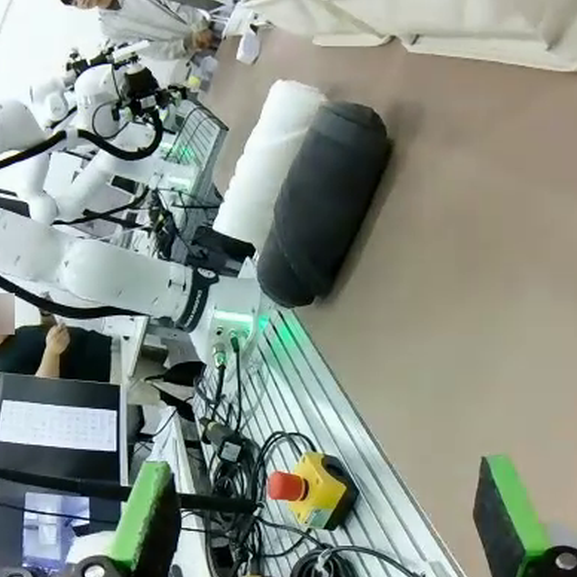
1. What's the physical length of the grey towel located at (323, 201)?
[a] 21.0 cm
[b] 36.5 cm
a
2. Before the grasp: does the grey towel located at (323, 201) fit within a 19 cm grip aperture?
[a] Yes
[b] No
a
3. How distant is the white towel located at (265, 146) from the grey towel located at (323, 201)?
[a] 18.8 cm
[b] 10.8 cm
a
